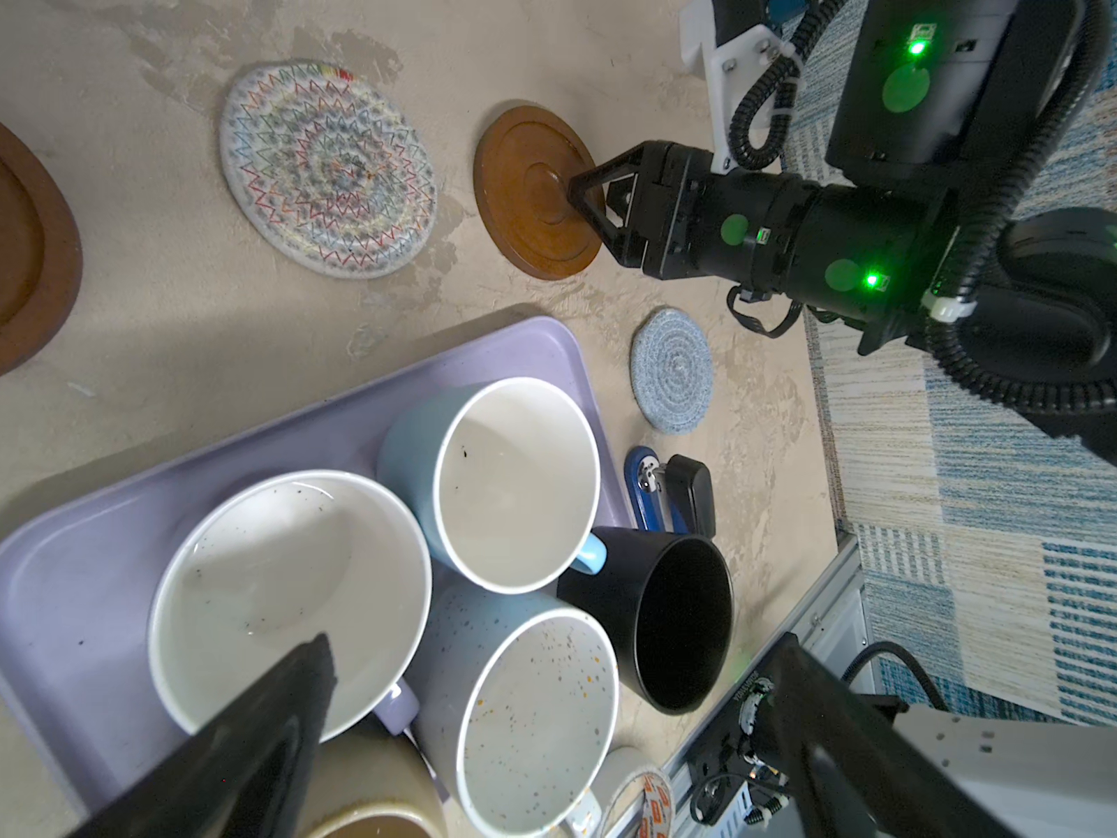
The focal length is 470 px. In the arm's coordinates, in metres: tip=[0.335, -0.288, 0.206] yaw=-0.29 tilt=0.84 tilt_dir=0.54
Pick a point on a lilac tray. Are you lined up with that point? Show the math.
Lilac tray: at (68, 580)
Spot straight below the gripper: (328, 547)
Error right in the picture ≈ -0.094 m
Error up in the picture ≈ -0.004 m
Picture right, in the arm's axes = (cos(yaw), sin(yaw)) = (cos(-0.29), sin(-0.29)) = (0.958, -0.286)
Picture up, in the arm's axes = (-sin(yaw), cos(yaw)) = (0.286, 0.958)
Move = error right × picture right + error up × picture up = -0.094 × (0.958, -0.286) + (-0.004) × (0.286, 0.958) = (-0.091, 0.023) m
New position = tip + move = (0.335, -0.288) + (-0.091, 0.023) = (0.244, -0.265) m
Distance to move = √((-0.091)² + 0.023²) = 0.094 m
Lined up (within 0.02 m)? 0.094 ≥ 0.02, so no
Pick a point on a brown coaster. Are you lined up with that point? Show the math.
Brown coaster: at (528, 152)
Spot straight below the gripper: (328, 547)
Error right in the picture ≈ 0.113 m
Error up in the picture ≈ 0.237 m
Picture right, in the arm's axes = (cos(yaw), sin(yaw)) = (cos(-0.29), sin(-0.29)) = (0.958, -0.286)
Picture up, in the arm's axes = (-sin(yaw), cos(yaw)) = (0.286, 0.958)
Move = error right × picture right + error up × picture up = 0.113 × (0.958, -0.286) + 0.237 × (0.286, 0.958) = (0.176, 0.195) m
New position = tip + move = (0.335, -0.288) + (0.176, 0.195) = (0.511, -0.093) m
Distance to move = √(0.176² + 0.195²) = 0.263 m
Lined up (within 0.02 m)? 0.263 ≥ 0.02, so no
